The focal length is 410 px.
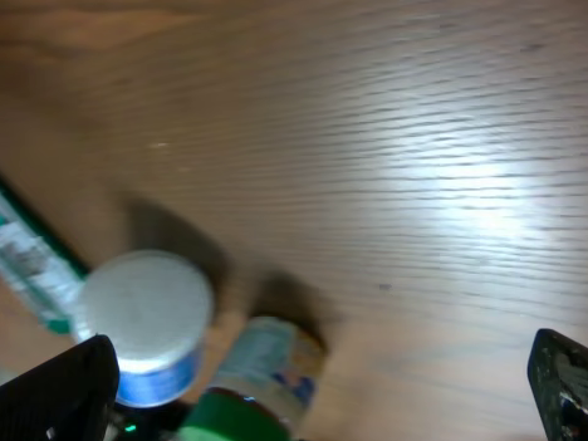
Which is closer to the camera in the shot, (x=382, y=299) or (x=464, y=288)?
(x=464, y=288)

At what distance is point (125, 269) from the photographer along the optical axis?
0.878 ft

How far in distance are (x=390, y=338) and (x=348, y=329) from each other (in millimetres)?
27

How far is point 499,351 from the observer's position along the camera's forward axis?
21.3 cm

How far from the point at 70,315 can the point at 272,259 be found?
0.250 metres

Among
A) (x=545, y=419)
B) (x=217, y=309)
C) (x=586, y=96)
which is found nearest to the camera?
(x=545, y=419)

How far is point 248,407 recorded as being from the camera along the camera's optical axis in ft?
0.764

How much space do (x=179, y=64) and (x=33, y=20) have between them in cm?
8.4

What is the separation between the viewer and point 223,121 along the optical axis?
0.194 m

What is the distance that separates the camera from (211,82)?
183 millimetres

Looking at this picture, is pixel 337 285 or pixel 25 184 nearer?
pixel 337 285

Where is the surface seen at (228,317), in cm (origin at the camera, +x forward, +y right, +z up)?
(30.9, -4.9, -7.3)

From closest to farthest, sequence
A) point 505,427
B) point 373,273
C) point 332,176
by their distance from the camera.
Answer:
point 332,176 < point 373,273 < point 505,427

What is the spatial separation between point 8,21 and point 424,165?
218mm

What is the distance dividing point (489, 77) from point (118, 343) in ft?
0.773

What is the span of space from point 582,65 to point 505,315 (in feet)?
0.401

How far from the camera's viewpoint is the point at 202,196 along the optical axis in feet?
0.769

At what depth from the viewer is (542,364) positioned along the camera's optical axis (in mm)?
87

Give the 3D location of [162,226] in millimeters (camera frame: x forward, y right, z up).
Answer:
(270, -85, -4)

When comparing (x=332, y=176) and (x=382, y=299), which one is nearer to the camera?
(x=332, y=176)

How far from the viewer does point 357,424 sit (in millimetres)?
334

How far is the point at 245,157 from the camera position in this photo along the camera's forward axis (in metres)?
0.202

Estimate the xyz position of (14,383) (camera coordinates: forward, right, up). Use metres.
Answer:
(0.072, -0.048, -0.028)
